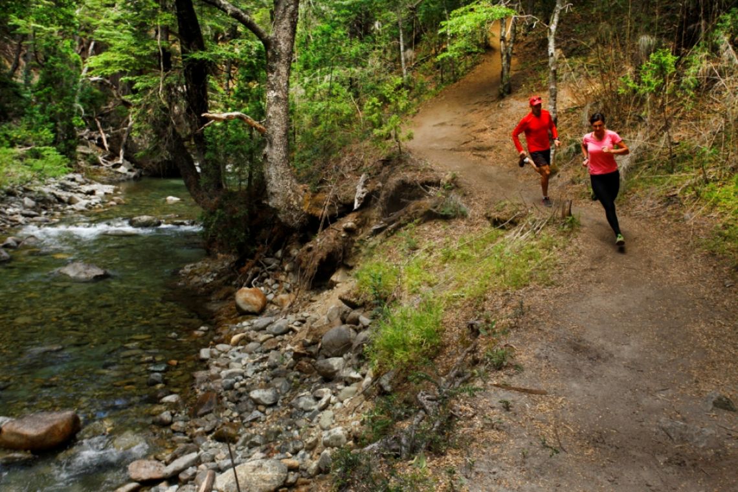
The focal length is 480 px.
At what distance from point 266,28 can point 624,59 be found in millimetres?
13685

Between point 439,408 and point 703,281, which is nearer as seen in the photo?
point 439,408

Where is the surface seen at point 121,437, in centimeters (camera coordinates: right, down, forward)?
(-318, 246, 616)

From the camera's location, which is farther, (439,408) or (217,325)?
(217,325)

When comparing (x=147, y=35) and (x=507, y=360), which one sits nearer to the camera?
(x=507, y=360)

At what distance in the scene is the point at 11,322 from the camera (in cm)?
920

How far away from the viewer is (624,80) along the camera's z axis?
948 centimetres

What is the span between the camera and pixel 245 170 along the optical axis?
40.3 ft

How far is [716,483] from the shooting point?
356 centimetres

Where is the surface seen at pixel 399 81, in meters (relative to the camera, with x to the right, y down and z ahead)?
(0.79, -4.29, 12.54)

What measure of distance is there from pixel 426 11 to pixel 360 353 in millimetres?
16765

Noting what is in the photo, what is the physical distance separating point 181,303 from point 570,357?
829cm

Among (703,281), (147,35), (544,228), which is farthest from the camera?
(147,35)

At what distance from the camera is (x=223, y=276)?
1178cm

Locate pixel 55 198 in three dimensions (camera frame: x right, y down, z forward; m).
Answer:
(-12.81, -1.95, 19.64)

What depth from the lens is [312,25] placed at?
16984 mm

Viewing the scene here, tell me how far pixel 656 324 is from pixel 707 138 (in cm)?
487

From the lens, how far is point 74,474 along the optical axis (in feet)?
18.2

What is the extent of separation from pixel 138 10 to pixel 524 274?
36.3 feet

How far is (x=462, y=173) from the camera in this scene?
35.7 feet

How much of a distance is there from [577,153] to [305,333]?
740cm

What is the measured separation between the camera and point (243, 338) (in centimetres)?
878

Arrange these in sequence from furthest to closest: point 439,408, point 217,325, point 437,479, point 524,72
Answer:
point 524,72, point 217,325, point 439,408, point 437,479
